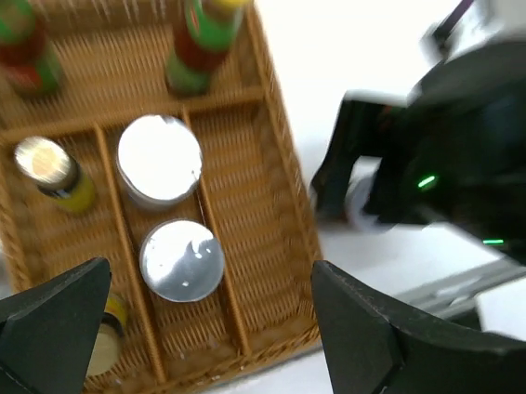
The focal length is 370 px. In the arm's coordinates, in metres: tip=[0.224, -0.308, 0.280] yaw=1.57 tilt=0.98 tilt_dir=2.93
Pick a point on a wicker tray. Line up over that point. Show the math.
Wicker tray: pixel (280, 139)
Where the gripper would land: (169, 260)
Offset right in the picture: about 0.127 m
Offset up in the picture: about 0.123 m
Picture right, in the arm's axes = (cos(yaw), sin(yaw)) = (cos(1.57), sin(1.57)) = (0.001, 1.000)
Picture up, in the arm's axes = (-sin(yaw), cos(yaw)) = (-1.000, 0.001)
Move = offset right * picture right + offset up * picture up = 0.127 * (0.001, 1.000) + 0.123 * (-1.000, 0.001) = (-0.123, 0.127) m
New position = tip + move = (0.224, -0.308) + (-0.123, 0.127) = (0.101, -0.181) m
Distance to move = sqrt((-0.123)^2 + 0.127^2) = 0.177 m
Lined up to begin with (within 0.02 m)? 0.177 >= 0.02, so no
